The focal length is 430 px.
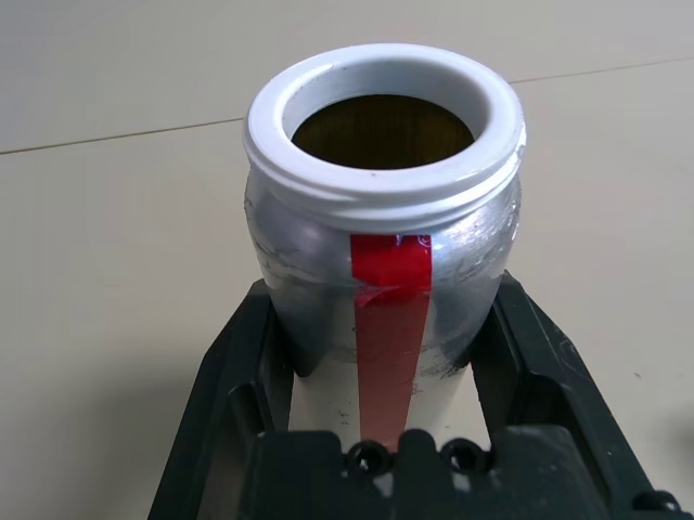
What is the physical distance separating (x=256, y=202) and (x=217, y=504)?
0.160ft

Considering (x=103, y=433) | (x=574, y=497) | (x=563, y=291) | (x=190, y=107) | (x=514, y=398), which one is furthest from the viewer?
(x=190, y=107)

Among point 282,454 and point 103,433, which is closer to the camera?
point 282,454

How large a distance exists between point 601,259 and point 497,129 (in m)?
0.216

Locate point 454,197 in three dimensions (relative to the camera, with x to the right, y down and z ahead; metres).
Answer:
(0.016, -0.010, 0.063)

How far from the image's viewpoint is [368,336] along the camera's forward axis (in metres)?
0.078

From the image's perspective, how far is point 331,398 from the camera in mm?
101

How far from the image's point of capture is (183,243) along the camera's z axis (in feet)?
0.818

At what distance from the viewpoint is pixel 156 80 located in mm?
419

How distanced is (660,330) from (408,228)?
0.211 m

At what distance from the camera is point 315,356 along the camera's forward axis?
0.090 meters

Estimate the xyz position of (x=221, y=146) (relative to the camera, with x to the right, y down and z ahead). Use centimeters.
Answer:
(-9.7, -9.0, 33.1)

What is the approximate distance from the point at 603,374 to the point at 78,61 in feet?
1.802

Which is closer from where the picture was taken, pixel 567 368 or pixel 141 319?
pixel 567 368

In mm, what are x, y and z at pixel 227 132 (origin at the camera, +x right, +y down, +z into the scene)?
(-98, -106, 347)

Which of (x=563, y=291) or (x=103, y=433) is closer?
(x=103, y=433)

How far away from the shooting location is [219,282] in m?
0.227

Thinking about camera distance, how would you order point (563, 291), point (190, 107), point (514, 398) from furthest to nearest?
1. point (190, 107)
2. point (563, 291)
3. point (514, 398)

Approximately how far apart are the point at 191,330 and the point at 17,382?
0.240 feet

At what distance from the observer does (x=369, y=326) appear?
0.250ft

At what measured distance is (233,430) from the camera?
0.250ft

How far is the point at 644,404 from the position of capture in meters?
0.181
